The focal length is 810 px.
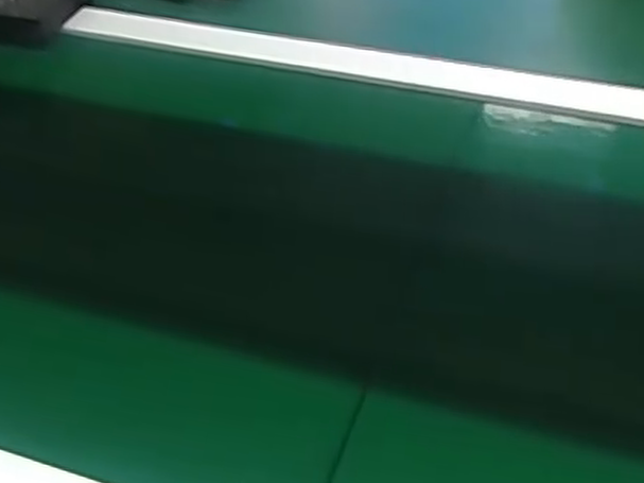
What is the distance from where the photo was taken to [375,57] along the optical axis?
74.3cm

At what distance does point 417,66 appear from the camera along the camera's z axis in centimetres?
73.8

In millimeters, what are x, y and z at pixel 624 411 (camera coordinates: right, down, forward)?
(393, 221, 1036)

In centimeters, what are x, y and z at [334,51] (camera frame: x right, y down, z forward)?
(1.2, -17.0, 73.0)

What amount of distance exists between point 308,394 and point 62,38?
0.44m

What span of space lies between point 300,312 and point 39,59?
1.200 ft

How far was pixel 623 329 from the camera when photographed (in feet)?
3.40

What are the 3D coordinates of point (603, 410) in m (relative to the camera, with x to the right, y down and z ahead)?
(0.367, 0.220, 1.039)

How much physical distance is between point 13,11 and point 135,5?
0.11m

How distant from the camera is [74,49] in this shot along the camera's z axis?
74.2 centimetres

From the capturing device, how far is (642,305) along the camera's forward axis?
103.1cm

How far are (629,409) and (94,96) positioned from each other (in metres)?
0.76

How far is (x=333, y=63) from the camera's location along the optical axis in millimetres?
732

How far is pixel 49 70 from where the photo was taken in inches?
30.40

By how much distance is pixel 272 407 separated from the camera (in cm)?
86.4

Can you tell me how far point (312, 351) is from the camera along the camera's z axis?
895 mm
